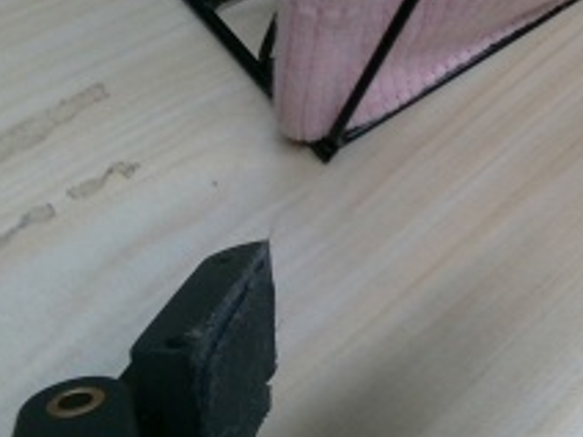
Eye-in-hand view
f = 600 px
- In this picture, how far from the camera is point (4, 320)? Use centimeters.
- It's 15.4 centimeters away.
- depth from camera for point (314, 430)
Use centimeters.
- Roughly 14.0 centimeters.
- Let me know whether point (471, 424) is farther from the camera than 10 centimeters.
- yes
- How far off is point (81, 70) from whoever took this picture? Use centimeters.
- 18.5 centimeters, roughly.
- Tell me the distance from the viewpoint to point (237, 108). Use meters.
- Its depth is about 0.179 meters.
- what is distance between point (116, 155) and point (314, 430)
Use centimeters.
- The distance is about 9.1 centimeters.
